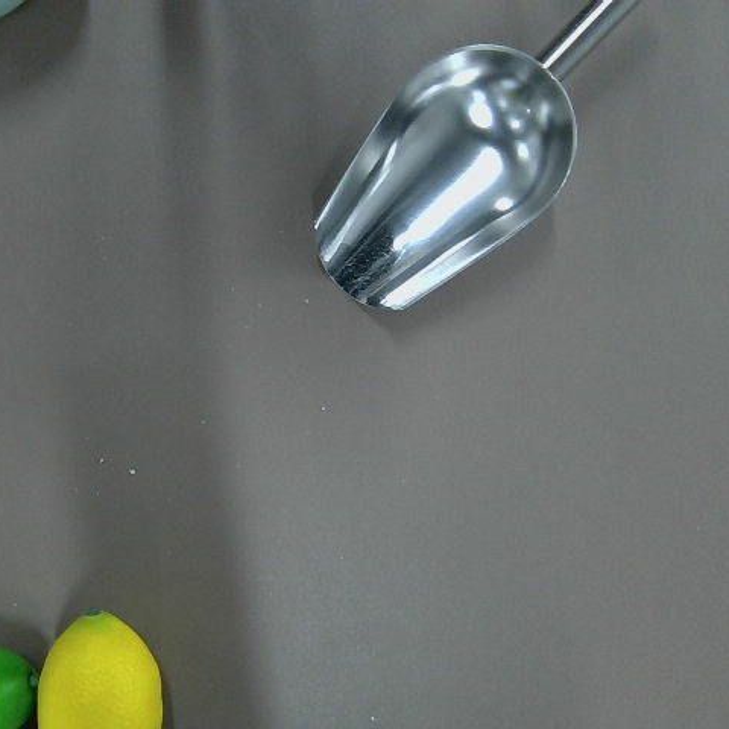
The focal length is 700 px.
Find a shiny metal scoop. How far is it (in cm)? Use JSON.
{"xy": [467, 155], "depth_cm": 37.4}
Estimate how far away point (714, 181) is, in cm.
38.9
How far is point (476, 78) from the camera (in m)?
0.37
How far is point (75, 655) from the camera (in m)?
0.37
